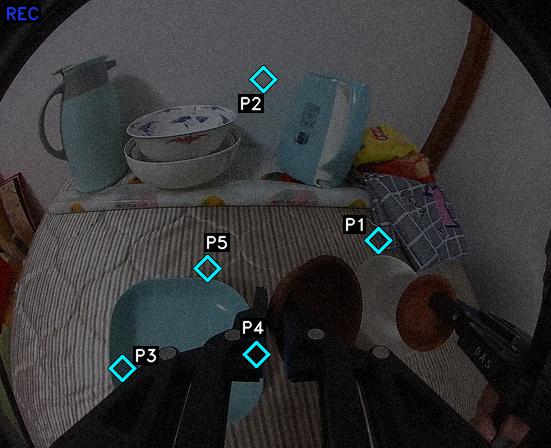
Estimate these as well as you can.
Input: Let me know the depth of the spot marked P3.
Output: That's 13.4 cm.
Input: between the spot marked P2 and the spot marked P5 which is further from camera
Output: It's the spot marked P2.
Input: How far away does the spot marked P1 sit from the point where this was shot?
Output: I'd estimate 33.7 cm.
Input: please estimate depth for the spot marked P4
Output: I'd say 7.0 cm.
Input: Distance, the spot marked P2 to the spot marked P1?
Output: Roughly 37.6 cm.
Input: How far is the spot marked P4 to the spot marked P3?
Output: Estimated: 16.8 cm.
